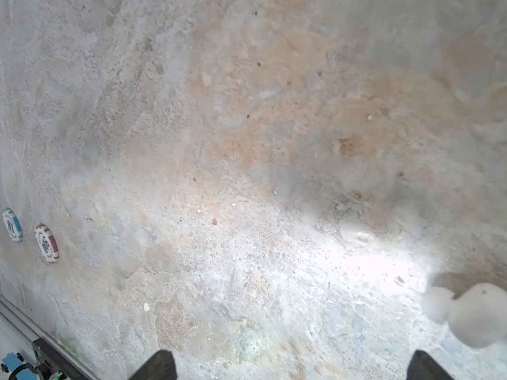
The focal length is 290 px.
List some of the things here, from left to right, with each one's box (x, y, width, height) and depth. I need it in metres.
- blue poker chip: [2, 208, 21, 35]; 0.348 m
- white rounded object: [35, 224, 24, 39]; 0.304 m
- white rounded object: [421, 287, 33, 37]; 0.112 m

